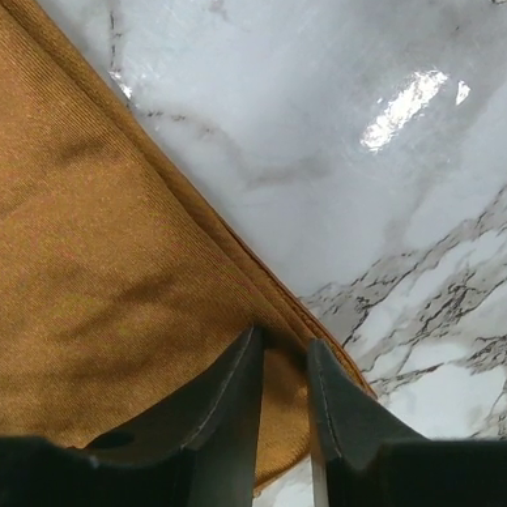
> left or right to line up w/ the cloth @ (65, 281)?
The cloth @ (65, 281)? left.
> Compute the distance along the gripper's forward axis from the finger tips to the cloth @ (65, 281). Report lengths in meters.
Roughly 0.013 m.
